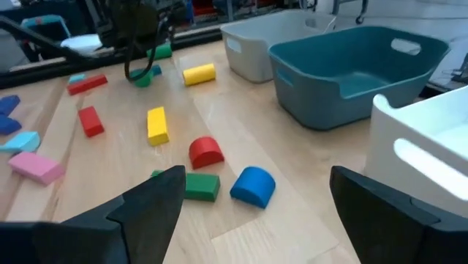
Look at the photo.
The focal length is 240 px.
**If the picture were gradually cropped from its right side, which of the small red block located at [205, 154] or the long pink block located at [33, 166] would survive longer?**
the long pink block

**Seen by the camera, which item is not farther left, the blue half-round block located at [252, 190] or the long pink block located at [33, 166]?**
the blue half-round block

